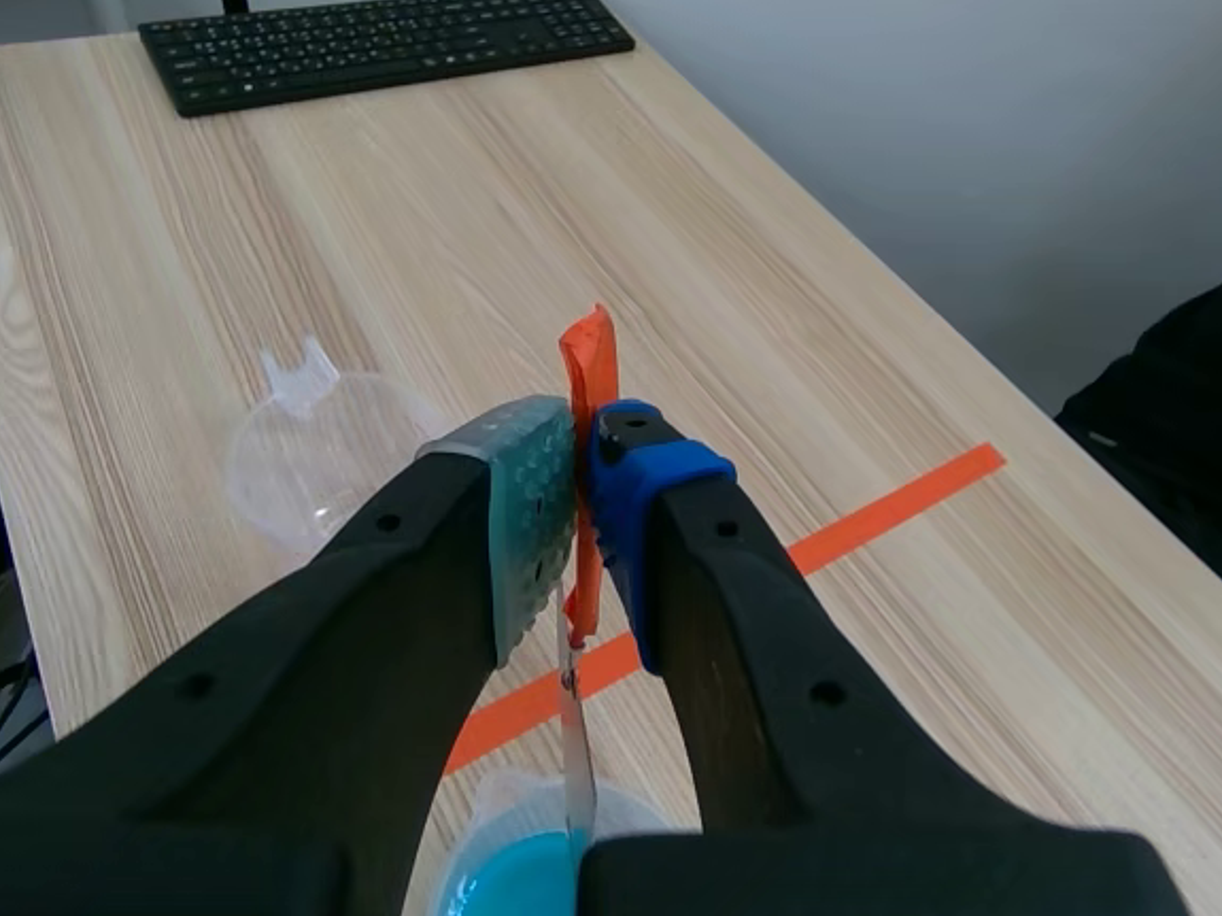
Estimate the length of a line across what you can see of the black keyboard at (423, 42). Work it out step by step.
Real span ≈ 40.6 cm
Edge pixels: (158, 71), (617, 22)
Span in the image = sqrt((617 - 158)^2 + (71 - 22)^2) = 462 px
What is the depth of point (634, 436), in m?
0.112
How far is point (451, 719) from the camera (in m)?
0.097
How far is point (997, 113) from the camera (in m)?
0.889
